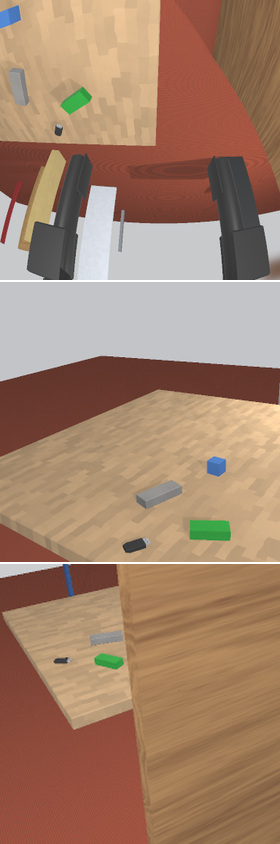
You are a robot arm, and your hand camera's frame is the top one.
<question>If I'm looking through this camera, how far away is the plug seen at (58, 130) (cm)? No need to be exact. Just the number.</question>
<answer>40</answer>
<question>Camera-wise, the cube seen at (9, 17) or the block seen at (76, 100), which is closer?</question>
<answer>cube</answer>
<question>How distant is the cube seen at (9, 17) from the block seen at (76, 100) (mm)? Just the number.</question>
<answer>213</answer>
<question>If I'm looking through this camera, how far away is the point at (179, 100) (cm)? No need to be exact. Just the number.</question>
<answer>117</answer>
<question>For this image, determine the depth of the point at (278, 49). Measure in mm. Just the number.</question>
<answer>308</answer>
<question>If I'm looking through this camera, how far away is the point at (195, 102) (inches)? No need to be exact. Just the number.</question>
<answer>46</answer>
